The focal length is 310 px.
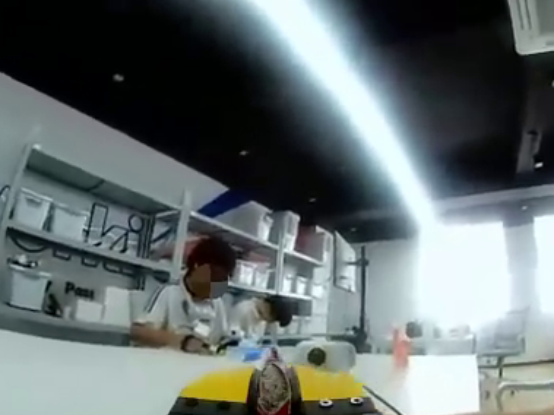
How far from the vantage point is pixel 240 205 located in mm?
4295

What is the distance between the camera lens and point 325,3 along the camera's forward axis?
1669 millimetres

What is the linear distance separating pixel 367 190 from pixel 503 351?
2931mm

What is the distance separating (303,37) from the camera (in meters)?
1.732

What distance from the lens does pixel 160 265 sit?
2333 millimetres

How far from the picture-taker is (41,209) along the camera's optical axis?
1.692m

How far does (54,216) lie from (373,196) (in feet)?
13.323

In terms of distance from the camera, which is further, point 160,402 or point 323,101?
point 323,101

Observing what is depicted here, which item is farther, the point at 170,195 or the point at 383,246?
the point at 383,246

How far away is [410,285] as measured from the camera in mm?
5085

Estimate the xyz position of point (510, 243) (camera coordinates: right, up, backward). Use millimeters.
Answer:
(4007, -551, -4129)

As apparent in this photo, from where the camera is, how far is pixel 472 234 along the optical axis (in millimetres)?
4627

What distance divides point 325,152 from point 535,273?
13.420 ft

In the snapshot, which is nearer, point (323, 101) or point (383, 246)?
point (323, 101)

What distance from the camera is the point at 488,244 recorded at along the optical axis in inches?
172.39

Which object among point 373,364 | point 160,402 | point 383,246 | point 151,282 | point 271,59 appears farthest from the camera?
point 383,246

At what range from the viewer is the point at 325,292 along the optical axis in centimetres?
462.3

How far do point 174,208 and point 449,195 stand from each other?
3973 millimetres

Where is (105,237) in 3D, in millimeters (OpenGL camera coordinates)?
(-1643, -266, -2620)

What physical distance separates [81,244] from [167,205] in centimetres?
92.2

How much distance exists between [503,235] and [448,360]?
4374 millimetres

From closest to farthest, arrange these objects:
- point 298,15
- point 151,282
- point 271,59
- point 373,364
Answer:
1. point 373,364
2. point 298,15
3. point 271,59
4. point 151,282

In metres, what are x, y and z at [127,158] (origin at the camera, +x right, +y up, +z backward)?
(-1.549, 0.524, -2.913)
